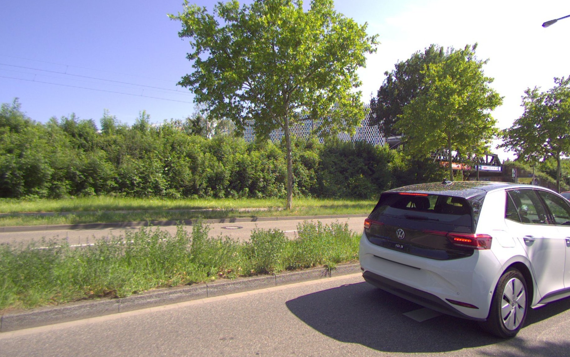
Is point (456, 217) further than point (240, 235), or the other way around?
point (240, 235)

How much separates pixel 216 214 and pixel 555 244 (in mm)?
10759

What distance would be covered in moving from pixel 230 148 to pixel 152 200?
1101cm

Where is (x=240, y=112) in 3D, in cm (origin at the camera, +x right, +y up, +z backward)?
(-220, 310, -1503)

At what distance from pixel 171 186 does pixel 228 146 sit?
763cm

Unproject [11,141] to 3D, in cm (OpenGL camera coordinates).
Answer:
(-2005, 259, -2283)

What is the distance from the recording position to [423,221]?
3.11 meters

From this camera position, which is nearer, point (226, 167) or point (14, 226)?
point (14, 226)

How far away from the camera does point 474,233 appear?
9.53 feet

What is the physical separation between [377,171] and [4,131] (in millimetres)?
34456

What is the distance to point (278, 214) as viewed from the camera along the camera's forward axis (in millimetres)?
13575

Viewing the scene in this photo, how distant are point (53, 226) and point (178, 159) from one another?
52.9 feet

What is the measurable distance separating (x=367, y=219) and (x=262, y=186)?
76.5ft

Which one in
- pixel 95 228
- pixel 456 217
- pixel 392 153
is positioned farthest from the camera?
pixel 392 153

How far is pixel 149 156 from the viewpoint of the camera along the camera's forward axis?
23.5 m

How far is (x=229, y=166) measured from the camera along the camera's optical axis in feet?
88.2

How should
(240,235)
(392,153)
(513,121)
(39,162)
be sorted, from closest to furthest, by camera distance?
(240,235)
(39,162)
(513,121)
(392,153)

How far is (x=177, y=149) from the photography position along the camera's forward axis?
25975 millimetres

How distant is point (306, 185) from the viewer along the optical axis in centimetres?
2976

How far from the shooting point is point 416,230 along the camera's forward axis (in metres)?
3.06

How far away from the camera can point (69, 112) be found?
84.8ft

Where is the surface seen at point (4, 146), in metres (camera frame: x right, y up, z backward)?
(-19.73, 2.17, -21.89)
